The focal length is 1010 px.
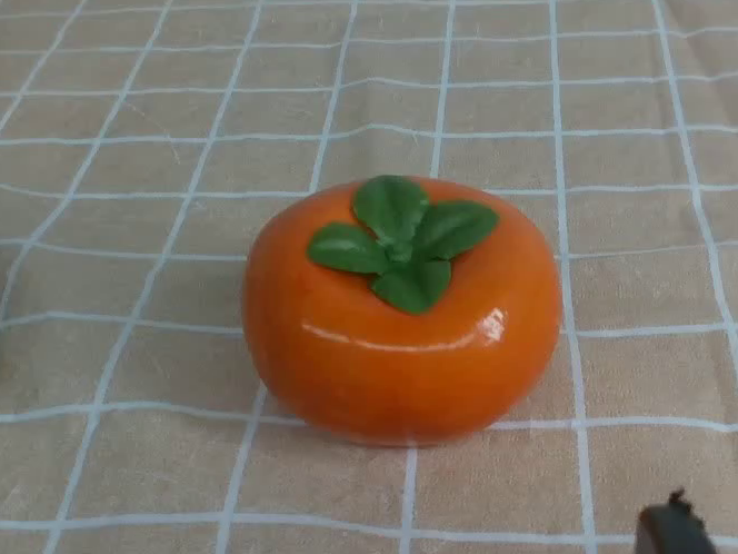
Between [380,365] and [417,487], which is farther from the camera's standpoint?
[417,487]

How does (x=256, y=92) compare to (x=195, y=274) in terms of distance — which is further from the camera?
(x=256, y=92)

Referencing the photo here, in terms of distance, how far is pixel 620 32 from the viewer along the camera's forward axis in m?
0.472

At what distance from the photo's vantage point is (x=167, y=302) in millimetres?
347

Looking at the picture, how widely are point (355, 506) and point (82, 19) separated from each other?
36.0 cm

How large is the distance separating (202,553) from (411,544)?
0.055 meters

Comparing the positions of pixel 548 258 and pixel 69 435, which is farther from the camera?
pixel 69 435

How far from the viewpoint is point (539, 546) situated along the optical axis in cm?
25.7

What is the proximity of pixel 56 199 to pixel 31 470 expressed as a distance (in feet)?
0.467

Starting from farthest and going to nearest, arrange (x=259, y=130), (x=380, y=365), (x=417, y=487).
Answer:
(x=259, y=130) → (x=417, y=487) → (x=380, y=365)

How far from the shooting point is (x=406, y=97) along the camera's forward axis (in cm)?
44.2

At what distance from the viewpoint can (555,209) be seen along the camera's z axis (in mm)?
370

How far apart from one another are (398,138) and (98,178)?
0.403 feet

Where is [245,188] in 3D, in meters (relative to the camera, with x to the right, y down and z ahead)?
(-0.049, -0.035, 0.399)

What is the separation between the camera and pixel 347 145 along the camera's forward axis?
1.367 ft

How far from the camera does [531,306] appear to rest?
260mm

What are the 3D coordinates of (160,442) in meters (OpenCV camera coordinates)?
(-0.061, 0.048, 0.295)

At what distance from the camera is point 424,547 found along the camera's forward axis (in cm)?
25.9

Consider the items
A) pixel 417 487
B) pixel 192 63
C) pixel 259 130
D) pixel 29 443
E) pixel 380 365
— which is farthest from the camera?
pixel 192 63

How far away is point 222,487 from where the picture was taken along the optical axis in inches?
11.01

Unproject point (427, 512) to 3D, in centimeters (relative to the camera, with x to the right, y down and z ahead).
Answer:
(1.6, 6.3, 26.8)

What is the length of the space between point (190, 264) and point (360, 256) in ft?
0.384

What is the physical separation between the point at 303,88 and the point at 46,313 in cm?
16.9
